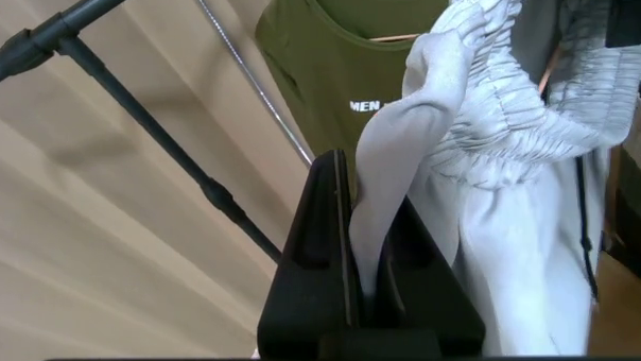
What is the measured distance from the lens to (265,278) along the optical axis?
3.423ft

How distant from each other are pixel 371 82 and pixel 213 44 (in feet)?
0.929

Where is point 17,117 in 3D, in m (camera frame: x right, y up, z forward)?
(-0.491, 0.102, 0.557)

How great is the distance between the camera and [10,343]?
82.0 centimetres

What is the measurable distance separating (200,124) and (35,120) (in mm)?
259

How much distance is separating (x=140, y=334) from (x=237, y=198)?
538mm

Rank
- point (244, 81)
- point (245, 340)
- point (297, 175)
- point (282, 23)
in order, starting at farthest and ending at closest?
point (245, 340) > point (297, 175) > point (244, 81) > point (282, 23)

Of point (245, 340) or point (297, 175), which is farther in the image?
point (245, 340)

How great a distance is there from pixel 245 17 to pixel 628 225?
43.88 inches

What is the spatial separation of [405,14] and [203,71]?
1.228ft

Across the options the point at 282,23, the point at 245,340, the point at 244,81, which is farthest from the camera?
the point at 245,340

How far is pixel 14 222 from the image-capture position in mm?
653

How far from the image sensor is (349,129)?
2.013 feet

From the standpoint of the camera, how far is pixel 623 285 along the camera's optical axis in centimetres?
90.8

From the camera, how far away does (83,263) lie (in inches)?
30.09

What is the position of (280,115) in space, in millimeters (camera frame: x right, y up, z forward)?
(-80, 129, 687)

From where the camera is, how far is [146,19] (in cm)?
54.4

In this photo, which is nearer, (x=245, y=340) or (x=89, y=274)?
(x=89, y=274)

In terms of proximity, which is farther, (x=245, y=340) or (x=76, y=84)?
(x=245, y=340)

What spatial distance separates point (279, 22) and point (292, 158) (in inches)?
12.67

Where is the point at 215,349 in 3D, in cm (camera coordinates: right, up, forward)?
(-35.3, -56.9, 115.7)

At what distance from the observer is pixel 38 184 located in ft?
2.063

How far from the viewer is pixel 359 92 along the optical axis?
1.744ft
